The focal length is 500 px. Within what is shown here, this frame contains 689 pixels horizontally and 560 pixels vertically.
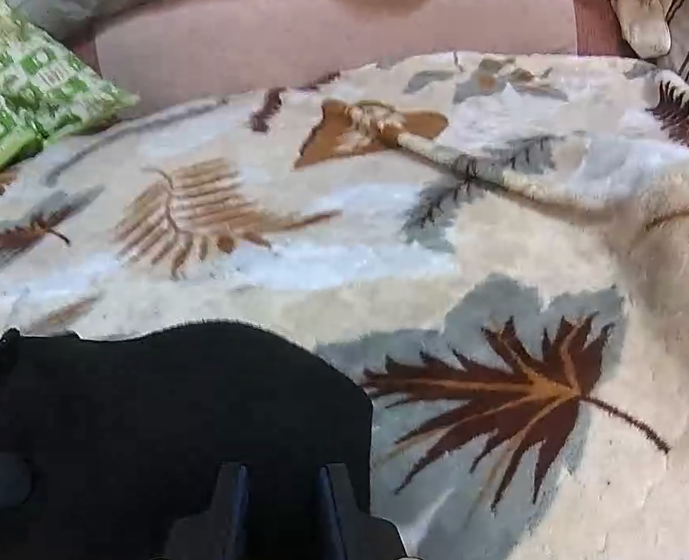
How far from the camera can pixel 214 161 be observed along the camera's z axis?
39.1cm

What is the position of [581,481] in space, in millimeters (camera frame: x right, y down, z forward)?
(83, 65, 145)

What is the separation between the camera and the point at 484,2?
1.674 ft

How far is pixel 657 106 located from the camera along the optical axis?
1.231 ft

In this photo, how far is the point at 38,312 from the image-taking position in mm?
264

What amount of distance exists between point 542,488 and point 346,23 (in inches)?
21.40

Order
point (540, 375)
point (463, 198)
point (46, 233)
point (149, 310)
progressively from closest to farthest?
1. point (540, 375)
2. point (149, 310)
3. point (463, 198)
4. point (46, 233)

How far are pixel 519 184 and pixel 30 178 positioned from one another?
0.474 m

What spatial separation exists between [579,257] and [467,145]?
0.470 ft

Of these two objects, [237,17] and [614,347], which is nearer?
[614,347]

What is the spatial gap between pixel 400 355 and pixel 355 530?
119mm

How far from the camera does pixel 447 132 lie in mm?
369

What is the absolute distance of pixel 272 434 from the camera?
144mm

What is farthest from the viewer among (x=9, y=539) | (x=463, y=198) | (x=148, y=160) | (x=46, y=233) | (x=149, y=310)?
(x=148, y=160)

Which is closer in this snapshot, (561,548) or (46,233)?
(561,548)

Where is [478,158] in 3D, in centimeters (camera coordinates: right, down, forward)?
(9.0, -8.2, 31.5)

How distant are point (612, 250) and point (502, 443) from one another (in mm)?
130

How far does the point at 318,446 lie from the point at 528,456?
7.5 cm

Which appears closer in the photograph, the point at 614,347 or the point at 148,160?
the point at 614,347

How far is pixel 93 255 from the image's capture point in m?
0.307

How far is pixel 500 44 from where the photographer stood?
1.733 ft

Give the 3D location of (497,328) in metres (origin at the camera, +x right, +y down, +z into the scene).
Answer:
(0.067, 0.019, 0.207)

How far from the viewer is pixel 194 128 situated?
1.525 feet
